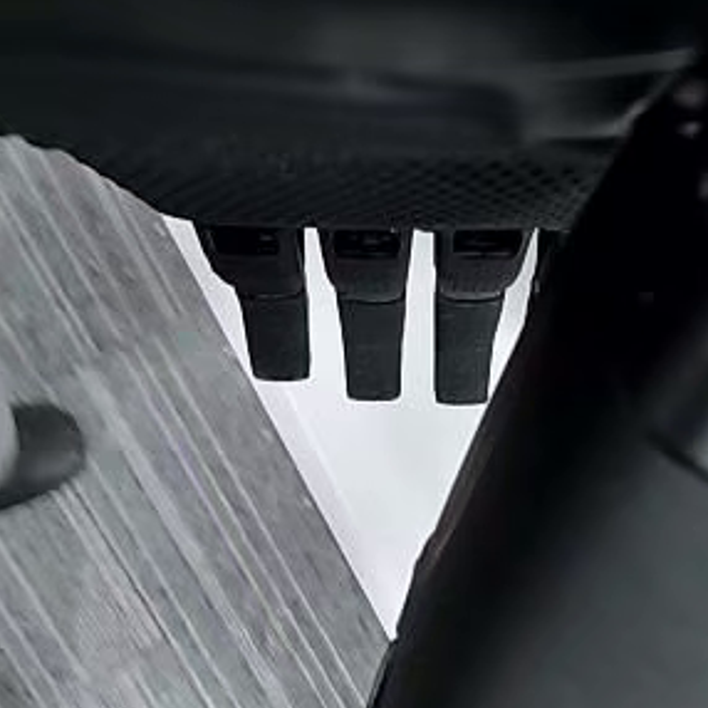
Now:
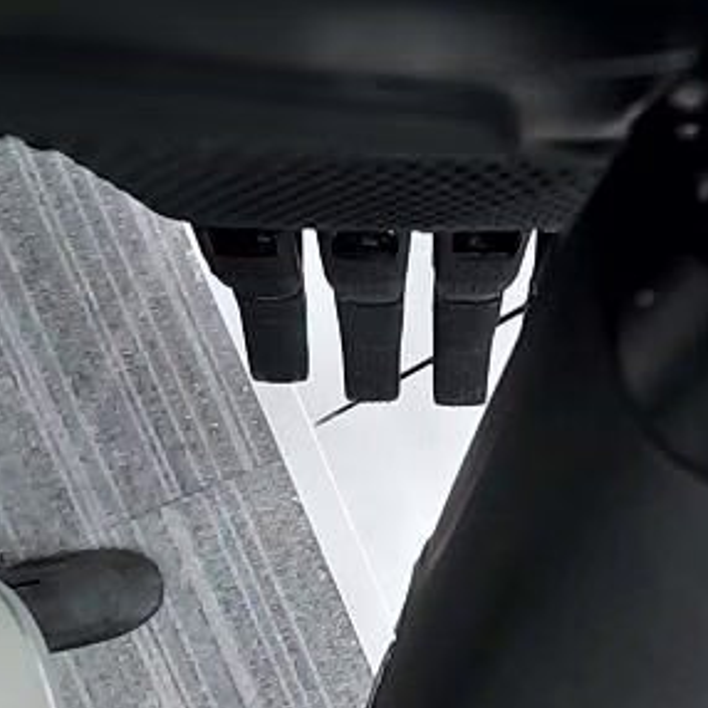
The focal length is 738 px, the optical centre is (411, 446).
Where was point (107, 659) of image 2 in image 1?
[35, 529]
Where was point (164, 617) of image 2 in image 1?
[91, 481]
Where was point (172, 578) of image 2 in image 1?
[94, 438]
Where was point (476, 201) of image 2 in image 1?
on the gripper
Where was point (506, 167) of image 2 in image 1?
on the gripper
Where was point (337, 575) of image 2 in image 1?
[281, 430]
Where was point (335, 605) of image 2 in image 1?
[282, 462]
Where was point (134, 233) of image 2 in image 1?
hidden
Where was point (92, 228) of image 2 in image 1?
out of view
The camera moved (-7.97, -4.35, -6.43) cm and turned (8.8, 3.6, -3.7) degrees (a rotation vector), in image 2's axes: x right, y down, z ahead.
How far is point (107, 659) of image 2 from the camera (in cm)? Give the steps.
Match in image 1: (35, 529)
Lens distortion: small
Corrected for the turn = (35, 529) rotated by (-8.8, -3.6, 3.7) degrees = (-46, 624)
Shift in x = -46 - 107 = -153 px
Pixels from centre = -46 - 411 = -457 px
Depth = (focal length * move right - pixels from centre * move ahead) / shift = (738 * (-7.97) - (-457) * (-6.43)) / (-153) = (-5881.86 - 2938.51) / (-153) = -8820.37 / (-153) = 57.6 cm
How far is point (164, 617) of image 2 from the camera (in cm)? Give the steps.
Match in image 1: (91, 481)
Lens distortion: small
Corrected for the turn = (91, 481) rotated by (-8.8, -3.6, 3.7) degrees = (23, 576)
Shift in x = 23 - 164 = -141 px
Pixels from centre = 23 - 411 = -388 px
Depth = (focal length * move right - pixels from centre * move ahead) / shift = (738 * (-7.97) - (-388) * (-6.43)) / (-141) = (-5881.86 - 2494.84) / (-141) = -8376.7 / (-141) = 59.4 cm
